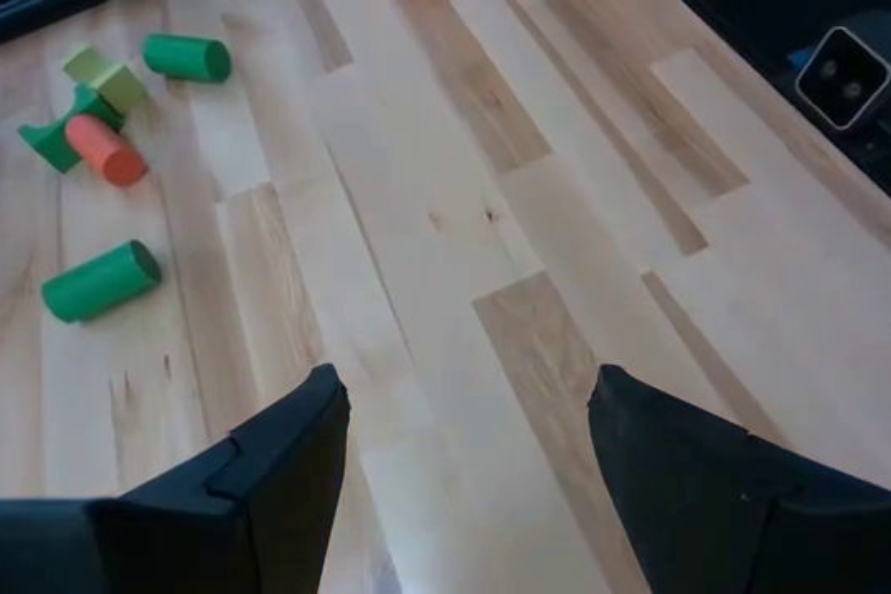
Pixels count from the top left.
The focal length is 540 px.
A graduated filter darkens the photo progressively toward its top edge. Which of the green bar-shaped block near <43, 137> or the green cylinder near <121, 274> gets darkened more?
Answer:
The green bar-shaped block
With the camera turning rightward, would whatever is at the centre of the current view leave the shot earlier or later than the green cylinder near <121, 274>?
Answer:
Later
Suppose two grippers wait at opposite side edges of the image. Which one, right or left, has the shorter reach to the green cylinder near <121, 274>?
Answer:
Left
